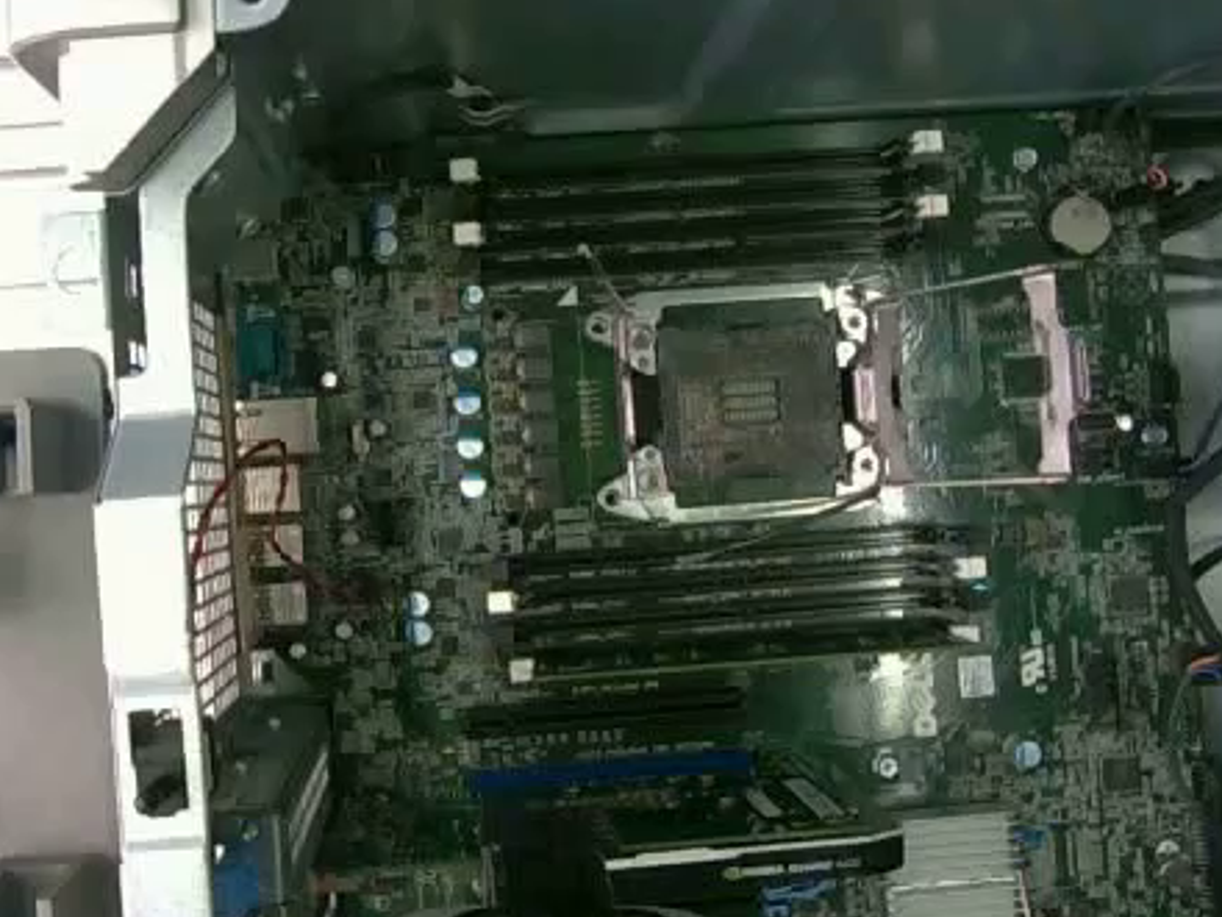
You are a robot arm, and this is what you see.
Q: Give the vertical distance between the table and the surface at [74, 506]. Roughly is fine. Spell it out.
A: zero inches
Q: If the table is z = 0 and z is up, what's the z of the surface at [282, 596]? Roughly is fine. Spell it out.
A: one inch
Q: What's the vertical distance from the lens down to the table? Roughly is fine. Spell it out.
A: fifteen inches
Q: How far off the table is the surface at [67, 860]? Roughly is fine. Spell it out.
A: zero inches
